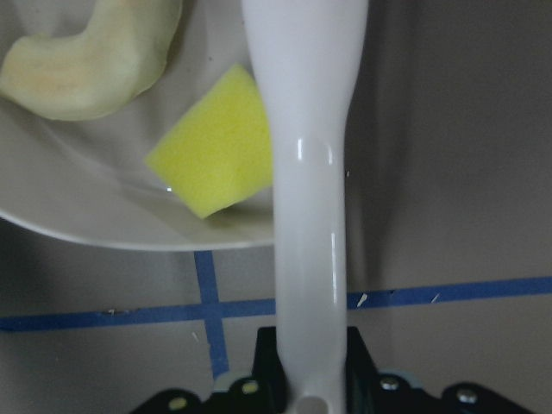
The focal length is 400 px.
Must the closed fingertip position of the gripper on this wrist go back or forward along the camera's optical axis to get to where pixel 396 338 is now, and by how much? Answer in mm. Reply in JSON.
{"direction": "forward", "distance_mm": 59}

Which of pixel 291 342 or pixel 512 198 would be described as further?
pixel 512 198

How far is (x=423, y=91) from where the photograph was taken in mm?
187

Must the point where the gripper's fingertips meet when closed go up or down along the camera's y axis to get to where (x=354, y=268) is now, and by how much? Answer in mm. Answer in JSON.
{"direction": "up", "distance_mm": 26}

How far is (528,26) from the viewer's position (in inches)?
7.00

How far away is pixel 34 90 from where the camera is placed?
0.183 m

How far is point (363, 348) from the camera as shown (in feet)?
0.452

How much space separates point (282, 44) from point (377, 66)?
0.077 m

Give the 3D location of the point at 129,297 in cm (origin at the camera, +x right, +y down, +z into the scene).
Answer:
(-8.2, 5.0, 22.2)

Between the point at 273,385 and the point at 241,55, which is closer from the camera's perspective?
the point at 273,385

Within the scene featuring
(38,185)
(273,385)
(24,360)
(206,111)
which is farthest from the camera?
(24,360)

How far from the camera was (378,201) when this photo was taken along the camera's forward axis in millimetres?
201

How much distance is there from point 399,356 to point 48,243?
0.202 metres

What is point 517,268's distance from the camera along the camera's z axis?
0.674ft

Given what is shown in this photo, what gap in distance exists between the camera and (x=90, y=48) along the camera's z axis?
0.177 metres

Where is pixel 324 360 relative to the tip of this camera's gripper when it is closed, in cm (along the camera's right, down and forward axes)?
(0.3, -1.0, -3.3)

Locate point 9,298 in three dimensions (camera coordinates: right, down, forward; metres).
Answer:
(-0.152, 0.051, 0.226)

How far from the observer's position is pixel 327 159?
0.126 metres

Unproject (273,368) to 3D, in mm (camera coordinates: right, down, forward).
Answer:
(-1, 52, 129)

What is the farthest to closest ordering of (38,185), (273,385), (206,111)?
(38,185), (206,111), (273,385)

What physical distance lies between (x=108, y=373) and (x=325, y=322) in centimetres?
16.9

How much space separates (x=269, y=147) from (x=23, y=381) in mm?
211

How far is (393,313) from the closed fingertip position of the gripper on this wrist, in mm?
75

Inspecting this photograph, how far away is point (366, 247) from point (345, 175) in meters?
0.039

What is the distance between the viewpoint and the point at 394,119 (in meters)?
0.191

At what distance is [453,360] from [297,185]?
0.159m

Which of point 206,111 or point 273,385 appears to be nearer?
point 273,385
